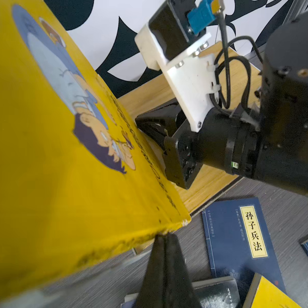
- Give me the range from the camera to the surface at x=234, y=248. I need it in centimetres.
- 35 centimetres.
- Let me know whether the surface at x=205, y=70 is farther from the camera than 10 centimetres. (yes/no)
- Yes.
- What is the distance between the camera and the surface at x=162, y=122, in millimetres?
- 192 millimetres.
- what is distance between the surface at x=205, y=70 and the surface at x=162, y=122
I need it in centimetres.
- 6 centimetres.
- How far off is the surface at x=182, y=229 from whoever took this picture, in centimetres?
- 38 centimetres.
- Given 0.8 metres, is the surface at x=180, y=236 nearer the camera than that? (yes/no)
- Yes.
